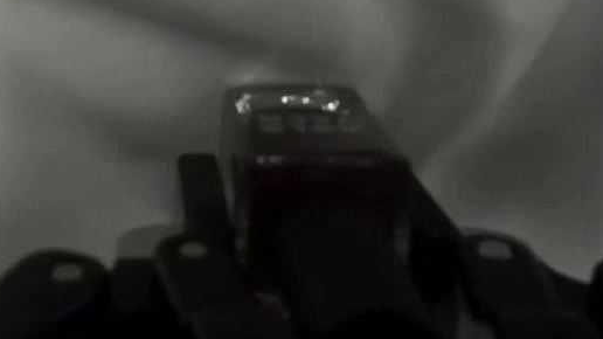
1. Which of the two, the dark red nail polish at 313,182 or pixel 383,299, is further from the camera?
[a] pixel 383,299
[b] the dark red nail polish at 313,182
[b] the dark red nail polish at 313,182
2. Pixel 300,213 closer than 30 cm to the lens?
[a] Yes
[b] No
[a] Yes
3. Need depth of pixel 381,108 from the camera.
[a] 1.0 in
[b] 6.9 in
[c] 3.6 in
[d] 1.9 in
[b] 6.9 in
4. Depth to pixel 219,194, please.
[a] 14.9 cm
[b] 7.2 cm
[a] 14.9 cm
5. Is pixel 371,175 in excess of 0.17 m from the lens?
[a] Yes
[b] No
[b] No
